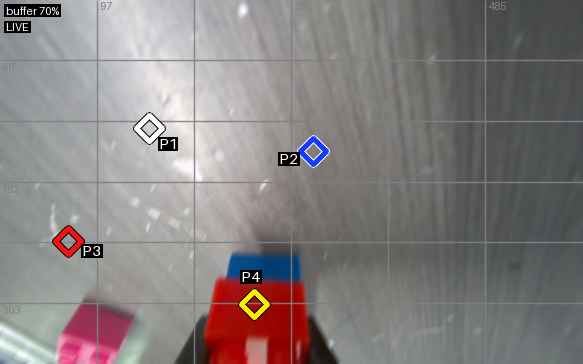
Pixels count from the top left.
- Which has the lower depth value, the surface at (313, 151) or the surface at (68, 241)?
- The surface at (313, 151).
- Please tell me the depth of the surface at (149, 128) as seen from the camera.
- 2.9 inches or so.
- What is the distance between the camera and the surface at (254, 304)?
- Roughly 3.2 inches.
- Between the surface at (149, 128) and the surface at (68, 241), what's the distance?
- 3.0 inches
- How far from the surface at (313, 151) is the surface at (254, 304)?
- About 2.0 inches, straight-line.
